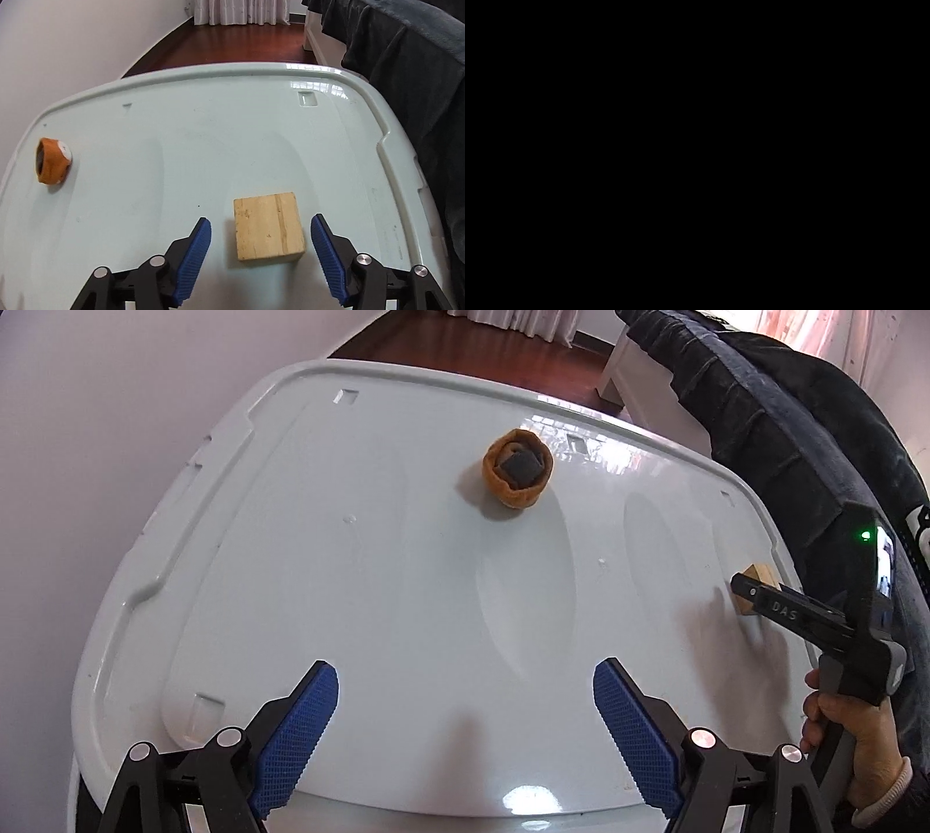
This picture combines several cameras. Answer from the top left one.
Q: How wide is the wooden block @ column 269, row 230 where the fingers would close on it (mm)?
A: about 35 millimeters
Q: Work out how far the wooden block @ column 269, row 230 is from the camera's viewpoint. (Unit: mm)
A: about 104 millimeters
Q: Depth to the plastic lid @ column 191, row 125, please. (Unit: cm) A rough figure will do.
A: about 19 centimeters
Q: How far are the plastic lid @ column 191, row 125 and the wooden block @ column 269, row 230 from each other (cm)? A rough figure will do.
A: about 14 centimeters
